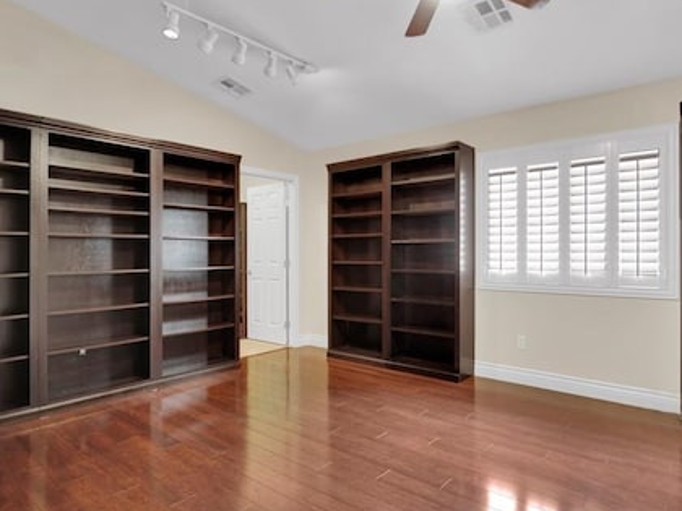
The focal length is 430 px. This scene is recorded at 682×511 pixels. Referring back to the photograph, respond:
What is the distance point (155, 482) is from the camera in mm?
2466

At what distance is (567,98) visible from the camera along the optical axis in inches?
139

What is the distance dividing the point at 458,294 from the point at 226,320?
2542mm

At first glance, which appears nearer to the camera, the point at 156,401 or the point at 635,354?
the point at 635,354

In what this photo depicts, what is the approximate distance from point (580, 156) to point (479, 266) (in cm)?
136

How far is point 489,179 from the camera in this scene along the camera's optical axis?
162 inches

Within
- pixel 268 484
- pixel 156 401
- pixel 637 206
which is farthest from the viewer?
pixel 156 401

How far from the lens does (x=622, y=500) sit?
6.66 ft

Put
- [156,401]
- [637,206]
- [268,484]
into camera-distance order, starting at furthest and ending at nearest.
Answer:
[156,401]
[637,206]
[268,484]

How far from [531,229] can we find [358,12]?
233cm

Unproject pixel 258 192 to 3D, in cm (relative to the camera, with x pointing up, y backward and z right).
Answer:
(89, -623, -110)

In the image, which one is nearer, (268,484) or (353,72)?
(268,484)

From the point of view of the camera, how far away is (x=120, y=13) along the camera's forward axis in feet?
12.2

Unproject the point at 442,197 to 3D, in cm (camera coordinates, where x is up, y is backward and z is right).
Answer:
(62, -450, 110)

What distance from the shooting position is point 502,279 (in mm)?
4025

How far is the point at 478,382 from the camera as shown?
4.03 m

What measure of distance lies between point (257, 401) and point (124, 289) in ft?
5.57

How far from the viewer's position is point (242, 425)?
127 inches

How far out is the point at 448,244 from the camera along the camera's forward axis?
4.41m

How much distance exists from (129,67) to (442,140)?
3.16 m

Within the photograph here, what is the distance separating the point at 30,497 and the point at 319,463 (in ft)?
4.73

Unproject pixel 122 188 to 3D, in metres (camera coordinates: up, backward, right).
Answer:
(0.63, -4.33, -2.00)

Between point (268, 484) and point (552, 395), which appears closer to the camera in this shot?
point (268, 484)
